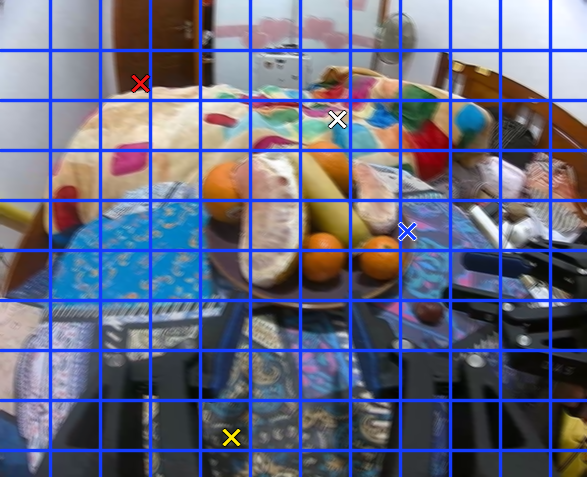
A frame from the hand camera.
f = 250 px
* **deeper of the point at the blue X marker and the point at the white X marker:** point at the white X marker
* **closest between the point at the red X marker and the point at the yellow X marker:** point at the yellow X marker
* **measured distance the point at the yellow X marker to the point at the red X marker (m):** 2.782
